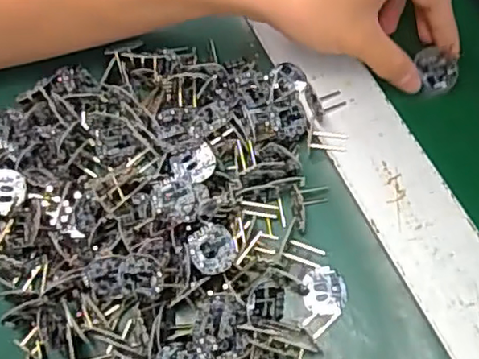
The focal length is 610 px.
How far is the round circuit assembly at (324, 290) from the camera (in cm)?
31.5
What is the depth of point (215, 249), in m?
0.30
